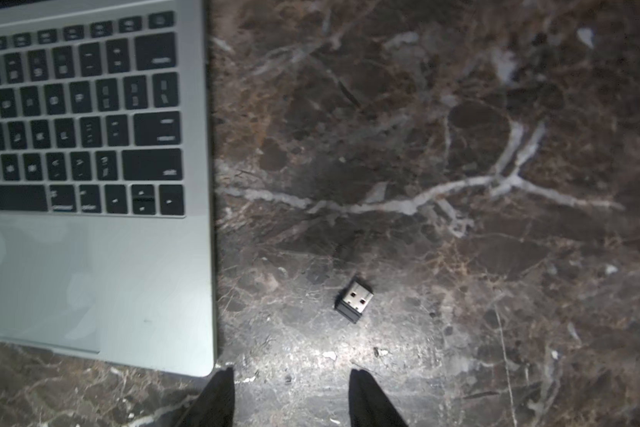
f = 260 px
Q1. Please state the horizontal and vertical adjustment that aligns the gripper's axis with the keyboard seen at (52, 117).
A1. 14.9 cm to the left, 7.7 cm up

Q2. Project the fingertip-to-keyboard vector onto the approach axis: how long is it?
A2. Around 11.0 cm

